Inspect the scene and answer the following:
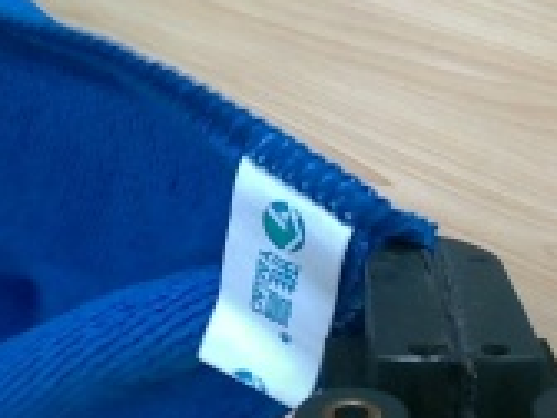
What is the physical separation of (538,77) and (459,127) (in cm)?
5.1

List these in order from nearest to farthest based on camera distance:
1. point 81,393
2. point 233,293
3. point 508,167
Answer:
point 233,293 → point 81,393 → point 508,167

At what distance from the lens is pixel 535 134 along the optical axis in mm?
287

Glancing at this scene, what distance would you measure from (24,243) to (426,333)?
0.170 metres

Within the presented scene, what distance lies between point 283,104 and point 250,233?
0.624ft

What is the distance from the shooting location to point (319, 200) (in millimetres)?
116

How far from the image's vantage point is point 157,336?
152mm

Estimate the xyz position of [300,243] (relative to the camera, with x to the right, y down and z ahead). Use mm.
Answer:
(4, 6, 121)

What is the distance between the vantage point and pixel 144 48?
1.131 feet

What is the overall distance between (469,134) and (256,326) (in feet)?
0.600

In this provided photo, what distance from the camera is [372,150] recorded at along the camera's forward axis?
28.7 cm

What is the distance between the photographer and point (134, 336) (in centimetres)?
15.4

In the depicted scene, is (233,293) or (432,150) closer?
(233,293)

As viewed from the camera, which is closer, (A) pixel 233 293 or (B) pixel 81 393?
(A) pixel 233 293

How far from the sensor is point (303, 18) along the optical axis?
13.92 inches

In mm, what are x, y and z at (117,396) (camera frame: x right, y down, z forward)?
(-37, 44, 169)

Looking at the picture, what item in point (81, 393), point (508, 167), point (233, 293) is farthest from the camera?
point (508, 167)

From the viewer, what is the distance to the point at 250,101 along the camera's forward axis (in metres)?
0.313

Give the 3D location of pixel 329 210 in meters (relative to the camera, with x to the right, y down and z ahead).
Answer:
(0.009, 0.000, 0.116)

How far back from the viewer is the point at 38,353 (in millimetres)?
167

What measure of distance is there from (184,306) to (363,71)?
20.0cm

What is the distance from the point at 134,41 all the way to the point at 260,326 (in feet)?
0.803
